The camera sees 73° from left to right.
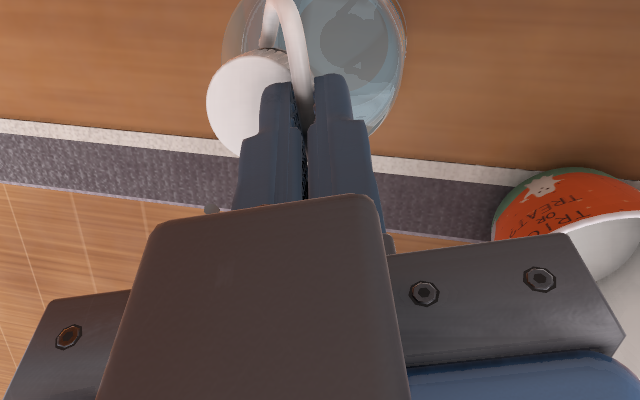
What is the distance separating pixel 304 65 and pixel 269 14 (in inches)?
1.17

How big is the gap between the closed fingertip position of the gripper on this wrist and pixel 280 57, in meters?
0.03

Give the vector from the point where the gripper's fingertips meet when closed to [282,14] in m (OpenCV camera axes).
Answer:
(-0.008, -0.025, -0.024)

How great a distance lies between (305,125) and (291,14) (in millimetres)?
34

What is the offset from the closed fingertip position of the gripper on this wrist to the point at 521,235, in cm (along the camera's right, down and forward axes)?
(15.8, 5.8, 17.5)

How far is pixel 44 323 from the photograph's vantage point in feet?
0.26

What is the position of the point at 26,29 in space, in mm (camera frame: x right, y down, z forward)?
(-305, -177, 449)

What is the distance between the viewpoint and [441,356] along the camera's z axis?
2.42 inches

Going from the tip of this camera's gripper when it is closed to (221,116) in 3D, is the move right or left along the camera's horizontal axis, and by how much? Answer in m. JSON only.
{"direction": "left", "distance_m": 0.037}

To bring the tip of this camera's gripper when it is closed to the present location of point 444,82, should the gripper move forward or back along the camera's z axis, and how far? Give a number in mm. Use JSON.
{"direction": "forward", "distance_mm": 238}

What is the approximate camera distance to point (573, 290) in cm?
6.5

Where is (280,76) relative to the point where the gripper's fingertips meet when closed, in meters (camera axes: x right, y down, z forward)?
(-0.011, -0.016, 0.009)

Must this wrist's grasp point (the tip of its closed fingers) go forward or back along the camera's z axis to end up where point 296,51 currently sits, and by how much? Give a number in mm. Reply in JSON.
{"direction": "back", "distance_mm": 22}

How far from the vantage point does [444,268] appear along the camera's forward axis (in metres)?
0.07

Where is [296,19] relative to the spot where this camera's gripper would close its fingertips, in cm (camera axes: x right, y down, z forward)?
(-0.4, -2.3, -2.4)

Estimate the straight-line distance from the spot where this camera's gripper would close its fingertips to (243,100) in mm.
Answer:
32

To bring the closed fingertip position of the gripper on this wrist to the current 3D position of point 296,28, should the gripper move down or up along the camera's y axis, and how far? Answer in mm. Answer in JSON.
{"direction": "up", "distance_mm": 21}

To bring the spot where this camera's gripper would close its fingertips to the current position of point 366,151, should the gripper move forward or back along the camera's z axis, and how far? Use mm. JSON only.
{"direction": "back", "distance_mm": 43}

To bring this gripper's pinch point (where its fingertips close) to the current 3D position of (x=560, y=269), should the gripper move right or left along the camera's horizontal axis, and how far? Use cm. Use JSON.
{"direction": "right", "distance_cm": 4.1}
